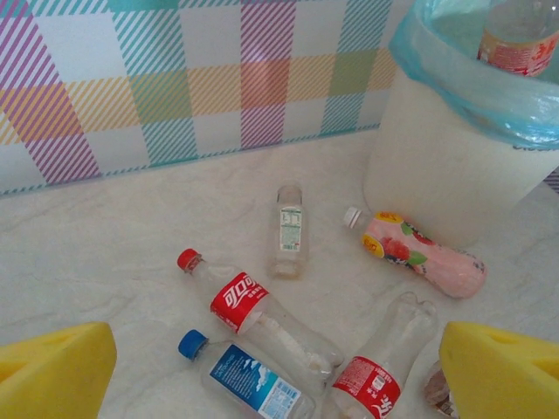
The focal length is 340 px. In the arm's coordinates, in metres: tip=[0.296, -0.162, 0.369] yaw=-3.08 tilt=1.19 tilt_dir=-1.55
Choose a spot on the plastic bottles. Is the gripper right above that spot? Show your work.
Plastic bottles: pixel (288, 229)
Going straight down, the gripper lands: below the picture
Offset right in the picture ≈ 0.048 m
Offset up in the picture ≈ 0.268 m
Picture right, in the arm's axes = (cos(yaw), sin(yaw)) = (cos(-3.08), sin(-3.08)) = (-0.998, -0.062)
Picture up, in the arm's axes = (-sin(yaw), cos(yaw)) = (0.062, -0.998)
Move = offset right × picture right + offset up × picture up = 0.048 × (-0.998, -0.062) + 0.268 × (0.062, -0.998) = (-0.031, -0.270) m
Target = tip + move = (0.296, -0.162) + (-0.031, -0.270) = (0.265, -0.432) m
Distance to move = √((-0.031)² + (-0.270)²) = 0.272 m
Lined up (within 0.02 m)? 0.272 ≥ 0.02, so no
